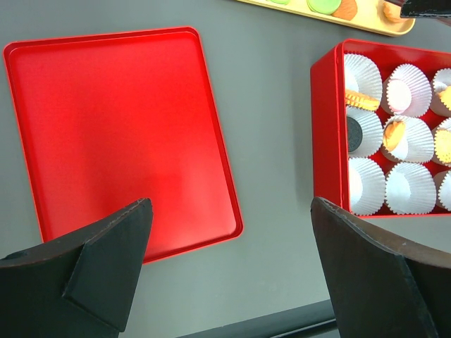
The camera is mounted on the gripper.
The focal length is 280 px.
[request] In the camera image, if the gripper moves a little to the right, is it moving away from or toward the paper cup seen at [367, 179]?
[reply] Toward
[request] Treating the image as a 2D array with row 0 at the bottom, is the paper cup in a higher-numbered row than the pink cookie?
[reply] No
[request] With 12 o'clock as straight ahead, which is closer to the direction of the red box seen at [331, 183] for a viewer in front of the camera looking back at it: 3 o'clock or 9 o'clock?
[reply] 9 o'clock
